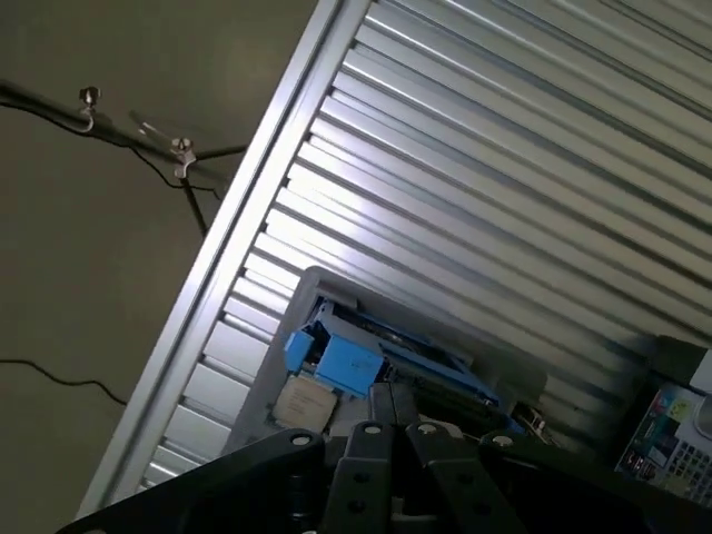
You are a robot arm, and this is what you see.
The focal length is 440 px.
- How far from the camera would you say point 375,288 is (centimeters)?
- It's 35.9 centimeters away.
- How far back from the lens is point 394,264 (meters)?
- It's 0.358 meters away.
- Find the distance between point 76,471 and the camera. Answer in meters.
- Maybe 1.248 meters.
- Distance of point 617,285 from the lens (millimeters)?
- About 360 millimeters.
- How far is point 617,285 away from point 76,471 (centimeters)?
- Estimated: 146.8 centimeters.
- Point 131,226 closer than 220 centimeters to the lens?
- yes
